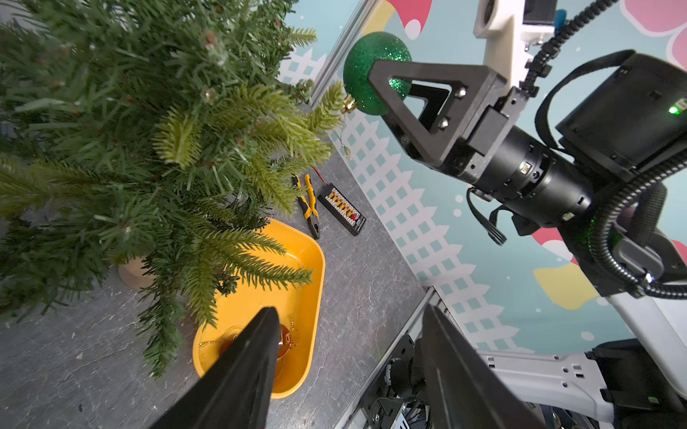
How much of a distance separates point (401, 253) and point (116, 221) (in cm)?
75.3

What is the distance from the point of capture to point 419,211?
0.726 meters

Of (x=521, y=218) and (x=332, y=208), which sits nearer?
(x=521, y=218)

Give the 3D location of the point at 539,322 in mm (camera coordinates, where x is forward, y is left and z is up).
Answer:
(626, -510, -278)

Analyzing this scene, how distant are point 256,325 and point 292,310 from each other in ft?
1.373

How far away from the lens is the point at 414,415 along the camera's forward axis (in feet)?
1.518

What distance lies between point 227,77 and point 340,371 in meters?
0.499

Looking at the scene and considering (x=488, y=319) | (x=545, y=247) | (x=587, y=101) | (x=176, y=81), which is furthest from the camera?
(x=488, y=319)

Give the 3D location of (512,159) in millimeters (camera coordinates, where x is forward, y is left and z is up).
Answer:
(188, -132, 36)

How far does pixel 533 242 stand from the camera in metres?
0.587

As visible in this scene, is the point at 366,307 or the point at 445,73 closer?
the point at 445,73

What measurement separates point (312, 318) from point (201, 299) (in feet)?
0.864

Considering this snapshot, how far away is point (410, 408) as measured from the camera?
0.470m

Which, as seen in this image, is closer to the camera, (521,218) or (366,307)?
(521,218)

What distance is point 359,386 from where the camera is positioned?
47.2 centimetres

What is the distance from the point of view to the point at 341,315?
53.0 centimetres

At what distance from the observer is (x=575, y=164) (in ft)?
0.648

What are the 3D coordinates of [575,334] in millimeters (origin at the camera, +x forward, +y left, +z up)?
(585, -564, -286)

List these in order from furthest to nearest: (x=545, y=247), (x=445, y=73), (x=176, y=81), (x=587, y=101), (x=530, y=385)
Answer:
1. (x=545, y=247)
2. (x=530, y=385)
3. (x=587, y=101)
4. (x=445, y=73)
5. (x=176, y=81)

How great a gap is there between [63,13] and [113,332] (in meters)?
0.351

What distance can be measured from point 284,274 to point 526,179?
0.206 meters

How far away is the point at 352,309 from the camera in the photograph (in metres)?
0.555

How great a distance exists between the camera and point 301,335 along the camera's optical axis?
1.366 feet
